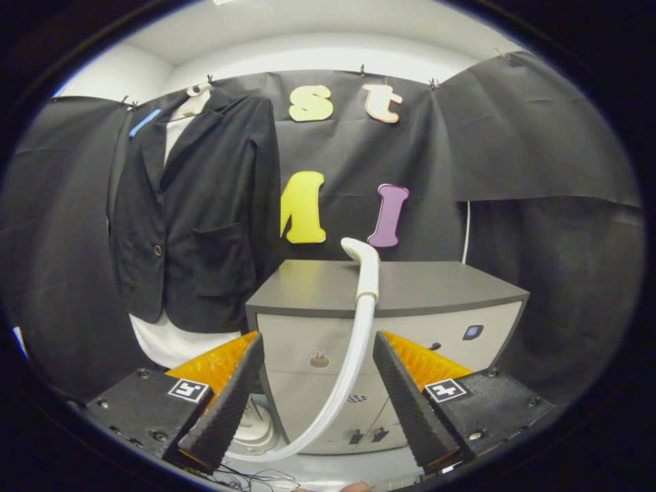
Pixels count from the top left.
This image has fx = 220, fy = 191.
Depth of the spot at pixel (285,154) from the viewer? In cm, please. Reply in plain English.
It's 81.5 centimeters away.

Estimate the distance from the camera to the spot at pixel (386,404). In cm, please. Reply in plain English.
Around 37.0 centimeters.

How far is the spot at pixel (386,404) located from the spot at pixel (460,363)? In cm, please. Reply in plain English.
Straight line: 19.5 centimeters.

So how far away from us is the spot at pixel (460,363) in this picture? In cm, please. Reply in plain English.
About 35.0 centimeters.

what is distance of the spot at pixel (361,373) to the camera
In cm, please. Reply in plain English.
Approximately 34.5 centimeters.

